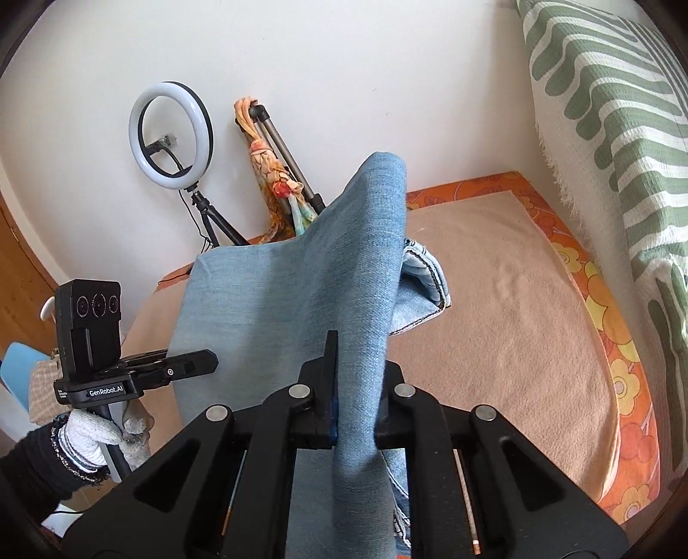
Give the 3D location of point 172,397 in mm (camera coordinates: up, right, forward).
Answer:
(-235, -320, 365)

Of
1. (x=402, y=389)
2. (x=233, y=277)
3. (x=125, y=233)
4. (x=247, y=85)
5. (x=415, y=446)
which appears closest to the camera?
(x=415, y=446)

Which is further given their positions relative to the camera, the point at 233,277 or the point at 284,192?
the point at 284,192

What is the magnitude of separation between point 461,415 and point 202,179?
69.3 centimetres

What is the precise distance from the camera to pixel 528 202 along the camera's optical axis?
0.387 metres

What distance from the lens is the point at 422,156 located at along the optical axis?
49.4 cm

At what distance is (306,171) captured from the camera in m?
0.544

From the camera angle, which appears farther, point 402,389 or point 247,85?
point 247,85

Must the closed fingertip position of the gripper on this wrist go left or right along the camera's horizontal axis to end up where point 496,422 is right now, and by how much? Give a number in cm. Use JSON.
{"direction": "right", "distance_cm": 4.2}

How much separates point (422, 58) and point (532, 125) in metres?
0.271

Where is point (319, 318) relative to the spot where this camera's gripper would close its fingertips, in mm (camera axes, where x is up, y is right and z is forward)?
(11, -15, 6)

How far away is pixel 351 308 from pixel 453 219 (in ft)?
1.296

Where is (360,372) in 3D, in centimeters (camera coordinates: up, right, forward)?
(-3.2, 0.5, 7.7)

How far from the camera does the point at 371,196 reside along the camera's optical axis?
0.121 m

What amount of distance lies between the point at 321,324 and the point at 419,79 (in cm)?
48.0

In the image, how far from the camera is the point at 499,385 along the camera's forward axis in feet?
0.711

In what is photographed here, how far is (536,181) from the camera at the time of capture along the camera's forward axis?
1.545ft

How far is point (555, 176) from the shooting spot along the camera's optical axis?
0.331 meters

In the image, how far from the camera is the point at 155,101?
0.404 metres

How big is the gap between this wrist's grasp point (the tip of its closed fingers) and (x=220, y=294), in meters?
0.141

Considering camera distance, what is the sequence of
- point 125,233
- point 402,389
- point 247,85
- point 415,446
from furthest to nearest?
1. point 125,233
2. point 247,85
3. point 402,389
4. point 415,446

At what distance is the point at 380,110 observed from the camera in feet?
1.438

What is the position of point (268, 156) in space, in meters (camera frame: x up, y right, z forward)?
(0.201, -0.137, 0.423)

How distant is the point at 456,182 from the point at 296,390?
1.830 ft

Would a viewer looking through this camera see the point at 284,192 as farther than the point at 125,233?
No

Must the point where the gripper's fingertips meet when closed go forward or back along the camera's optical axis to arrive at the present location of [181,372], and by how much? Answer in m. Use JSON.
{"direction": "forward", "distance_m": 0.034}

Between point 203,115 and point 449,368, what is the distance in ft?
1.806
